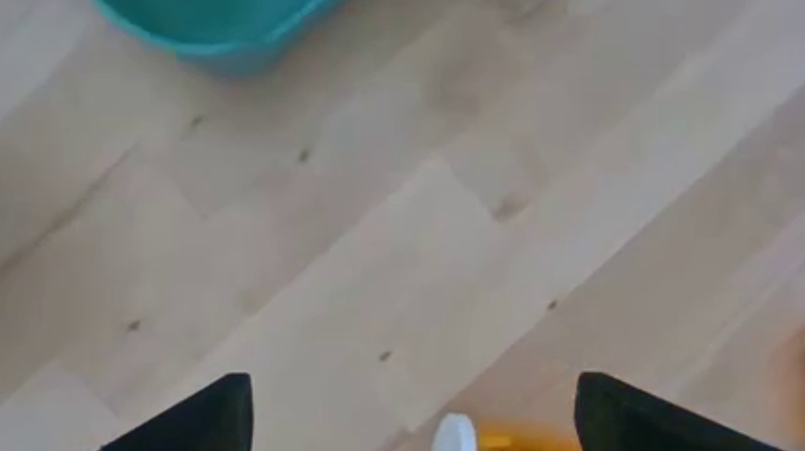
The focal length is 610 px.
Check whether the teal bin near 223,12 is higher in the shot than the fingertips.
yes
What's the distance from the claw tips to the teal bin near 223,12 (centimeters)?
23.2
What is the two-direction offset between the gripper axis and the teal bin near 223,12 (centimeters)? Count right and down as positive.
(-7.4, -8.4)
